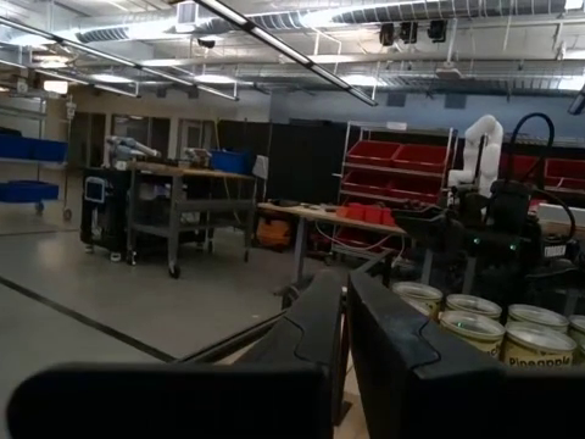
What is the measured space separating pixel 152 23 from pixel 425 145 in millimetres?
3387

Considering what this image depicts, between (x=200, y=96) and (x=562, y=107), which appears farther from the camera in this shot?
(x=200, y=96)

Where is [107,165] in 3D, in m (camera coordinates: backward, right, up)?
(-4.078, -1.858, 0.545)

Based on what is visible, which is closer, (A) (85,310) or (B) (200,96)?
(A) (85,310)

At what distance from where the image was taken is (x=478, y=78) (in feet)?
14.272

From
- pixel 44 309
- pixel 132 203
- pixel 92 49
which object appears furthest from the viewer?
pixel 92 49

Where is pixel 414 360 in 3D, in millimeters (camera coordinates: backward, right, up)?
(-61, 19, -22)

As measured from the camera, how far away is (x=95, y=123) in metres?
5.477

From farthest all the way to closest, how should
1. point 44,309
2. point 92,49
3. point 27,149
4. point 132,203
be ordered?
point 92,49, point 27,149, point 132,203, point 44,309

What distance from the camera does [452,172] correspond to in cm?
263.8

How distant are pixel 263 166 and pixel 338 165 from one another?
0.919m

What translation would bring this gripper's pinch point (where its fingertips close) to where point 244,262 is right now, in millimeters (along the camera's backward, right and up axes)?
(-4307, -545, -461)

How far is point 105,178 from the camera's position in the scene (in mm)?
3965

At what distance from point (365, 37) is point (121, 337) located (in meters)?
4.039

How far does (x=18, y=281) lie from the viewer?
3123 mm

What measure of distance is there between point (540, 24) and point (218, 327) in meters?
4.001

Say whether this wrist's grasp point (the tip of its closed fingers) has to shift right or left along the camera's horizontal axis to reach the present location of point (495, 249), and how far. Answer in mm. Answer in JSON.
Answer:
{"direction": "right", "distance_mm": 304}

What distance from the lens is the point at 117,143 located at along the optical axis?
13.293 ft

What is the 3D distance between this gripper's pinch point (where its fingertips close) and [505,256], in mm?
585

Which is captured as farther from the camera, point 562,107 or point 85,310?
point 562,107

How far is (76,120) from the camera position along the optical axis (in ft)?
17.934

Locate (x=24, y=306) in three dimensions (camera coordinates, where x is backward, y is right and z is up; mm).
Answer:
(-2709, -1784, -584)

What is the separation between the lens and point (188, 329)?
2.629 m

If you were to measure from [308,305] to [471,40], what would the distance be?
15.593 ft

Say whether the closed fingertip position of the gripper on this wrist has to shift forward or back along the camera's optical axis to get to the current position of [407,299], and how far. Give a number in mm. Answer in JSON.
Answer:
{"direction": "forward", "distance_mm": 359}

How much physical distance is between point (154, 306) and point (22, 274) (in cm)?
122.4

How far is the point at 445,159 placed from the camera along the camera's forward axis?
3851 millimetres
